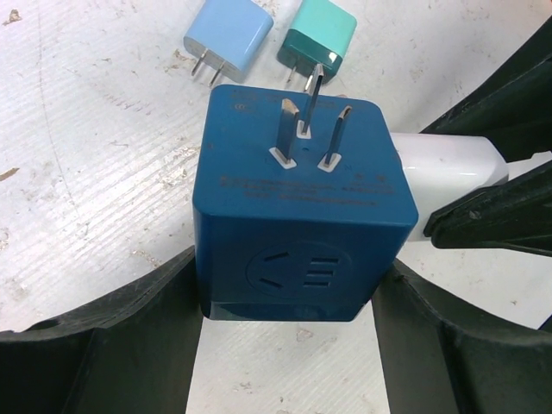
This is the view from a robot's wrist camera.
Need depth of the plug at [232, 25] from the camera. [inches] 9.0 inches
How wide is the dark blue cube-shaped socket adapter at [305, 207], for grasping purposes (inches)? 2.3 inches
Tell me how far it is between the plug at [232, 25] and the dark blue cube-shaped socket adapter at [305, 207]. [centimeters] 18.1 centimeters
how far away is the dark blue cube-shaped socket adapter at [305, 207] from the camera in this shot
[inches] 3.7 inches
